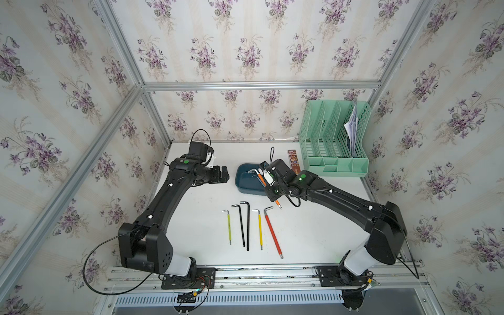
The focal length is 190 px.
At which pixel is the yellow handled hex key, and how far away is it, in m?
(260, 221), 0.895 m
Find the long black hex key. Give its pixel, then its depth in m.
(248, 236), 0.846 m
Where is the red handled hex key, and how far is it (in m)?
(273, 236), 0.848 m
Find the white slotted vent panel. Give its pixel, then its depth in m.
(324, 295), 0.716 m
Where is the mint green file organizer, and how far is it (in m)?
(335, 135), 1.248 m
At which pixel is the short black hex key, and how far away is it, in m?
(236, 205), 0.944 m
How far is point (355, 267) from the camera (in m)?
0.610
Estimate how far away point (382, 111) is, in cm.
100.0
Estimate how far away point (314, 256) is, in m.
0.814
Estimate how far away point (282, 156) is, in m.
1.146
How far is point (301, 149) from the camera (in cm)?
119.6
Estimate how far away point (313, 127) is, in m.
1.199
